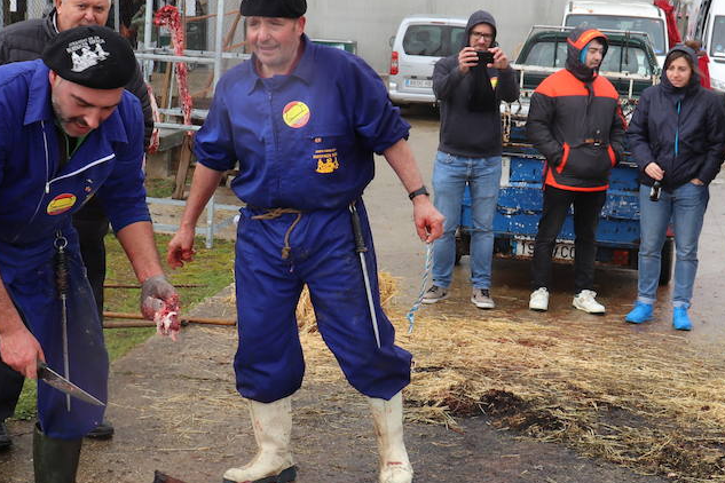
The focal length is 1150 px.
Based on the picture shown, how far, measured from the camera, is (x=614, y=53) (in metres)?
14.4

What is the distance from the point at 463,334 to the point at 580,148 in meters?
1.71

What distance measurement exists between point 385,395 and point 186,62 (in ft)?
20.4

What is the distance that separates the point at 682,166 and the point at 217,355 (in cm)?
344

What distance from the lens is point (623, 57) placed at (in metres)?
13.9

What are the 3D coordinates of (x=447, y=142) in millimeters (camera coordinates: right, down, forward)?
(614, -715, 8299)

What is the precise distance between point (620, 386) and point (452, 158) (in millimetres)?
2486

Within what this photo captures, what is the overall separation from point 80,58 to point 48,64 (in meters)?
0.12

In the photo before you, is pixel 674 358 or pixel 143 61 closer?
pixel 674 358

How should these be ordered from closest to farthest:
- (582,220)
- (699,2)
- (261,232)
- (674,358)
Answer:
(261,232)
(674,358)
(582,220)
(699,2)

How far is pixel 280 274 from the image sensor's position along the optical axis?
4.69 m

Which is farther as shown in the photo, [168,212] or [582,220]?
[168,212]

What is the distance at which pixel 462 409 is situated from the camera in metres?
5.97

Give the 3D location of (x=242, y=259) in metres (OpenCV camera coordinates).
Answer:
(-0.50, 0.07, 4.78)

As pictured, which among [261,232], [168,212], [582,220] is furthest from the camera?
[168,212]

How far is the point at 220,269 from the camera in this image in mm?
9208

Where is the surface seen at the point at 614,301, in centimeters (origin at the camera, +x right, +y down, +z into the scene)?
(194, 46, 878)

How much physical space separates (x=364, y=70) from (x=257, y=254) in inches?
35.2

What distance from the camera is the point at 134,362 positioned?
6632 millimetres

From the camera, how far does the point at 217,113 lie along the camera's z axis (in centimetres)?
479

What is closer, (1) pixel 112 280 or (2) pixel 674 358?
(2) pixel 674 358

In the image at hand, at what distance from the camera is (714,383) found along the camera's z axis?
21.7 feet

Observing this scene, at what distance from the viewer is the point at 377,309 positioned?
4.73 m
